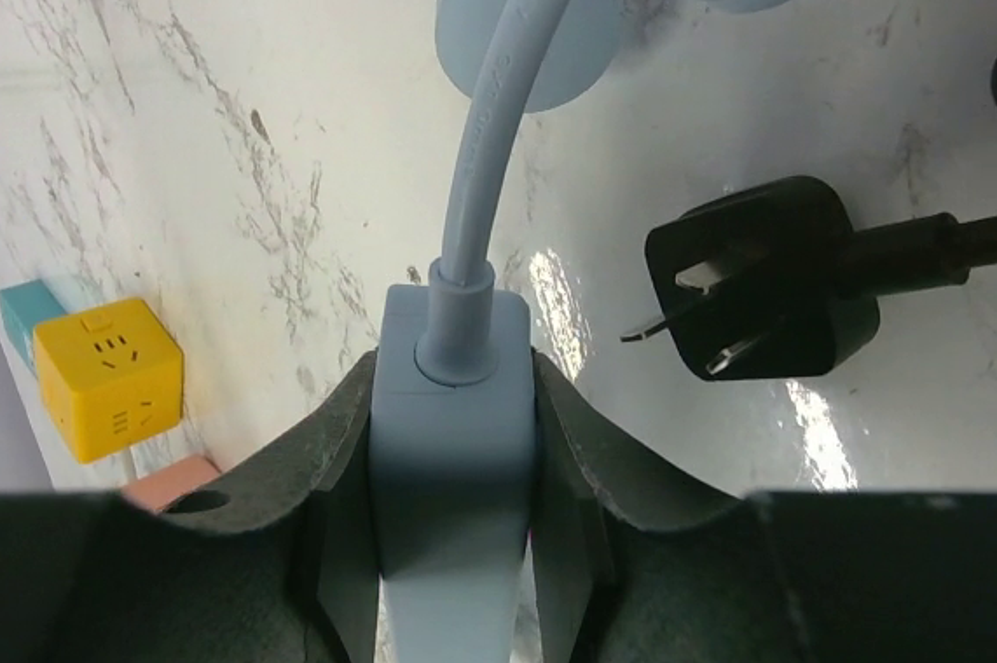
Were both items moved onto the same ray from the camera without changing their distances, which would be the occluded one, the yellow cube at pixel (107, 360) or the black plug at pixel (767, 280)? Return JSON.
=> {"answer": "the yellow cube"}
To check whether a tray fits between them, you run a ruler from the yellow cube at pixel (107, 360) toward the black plug at pixel (767, 280). Which way in the picture does it point, left or right? Return JSON.
=> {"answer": "right"}
Dragging the mouse pointer from the yellow cube at pixel (107, 360) to the black plug at pixel (767, 280) in this image, which way would it move, right or left? Return JSON.
=> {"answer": "right"}
